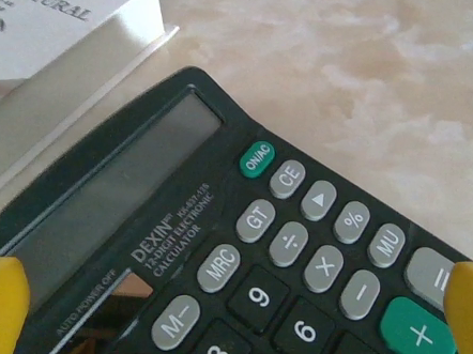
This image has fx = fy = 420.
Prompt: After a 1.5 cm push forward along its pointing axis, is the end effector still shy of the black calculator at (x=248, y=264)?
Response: Yes

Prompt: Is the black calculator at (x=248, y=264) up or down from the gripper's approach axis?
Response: Down

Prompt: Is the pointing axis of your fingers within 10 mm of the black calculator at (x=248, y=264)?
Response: No

